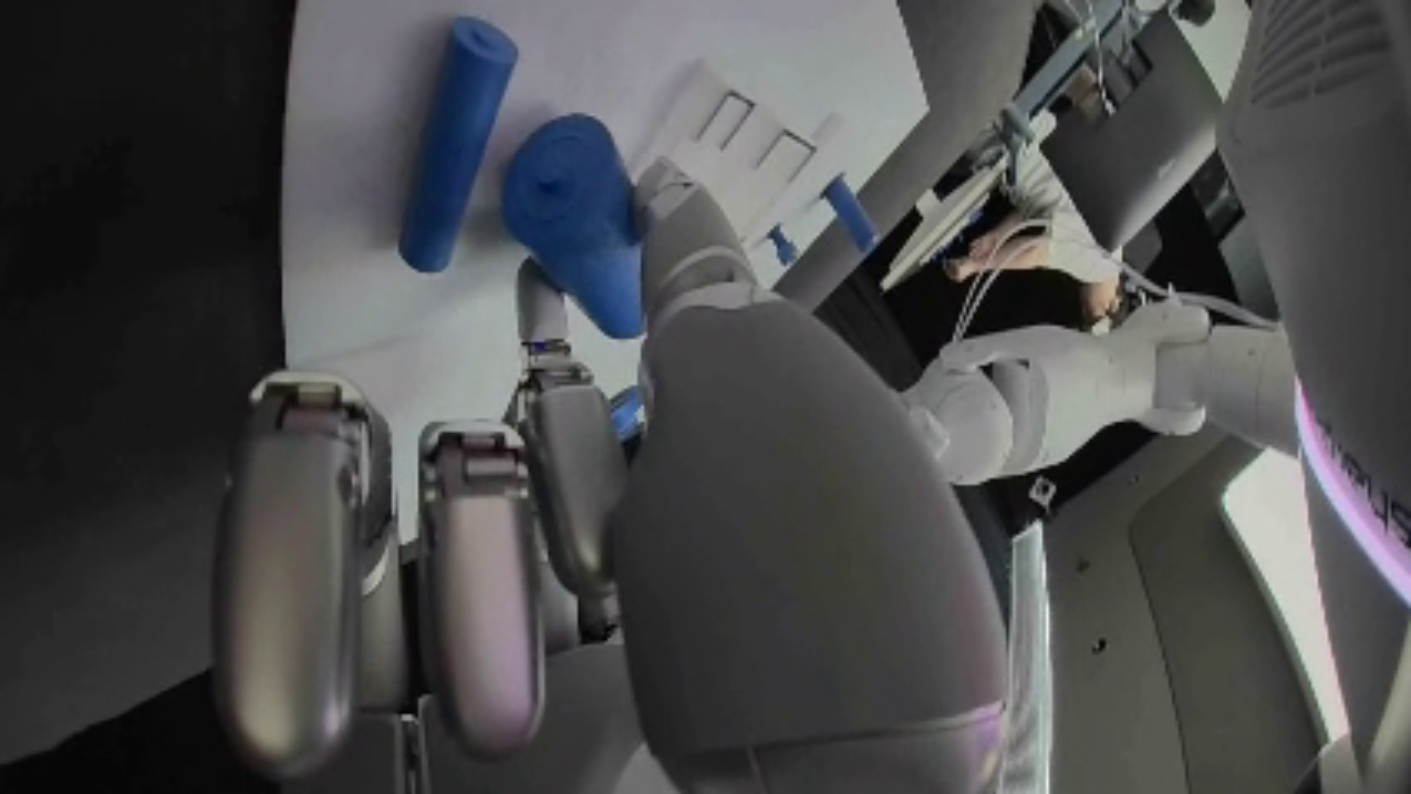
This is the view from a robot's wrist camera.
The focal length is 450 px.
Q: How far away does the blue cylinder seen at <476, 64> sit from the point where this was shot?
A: Around 2.8 inches
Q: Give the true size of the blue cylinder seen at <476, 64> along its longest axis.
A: Around 2.0 inches
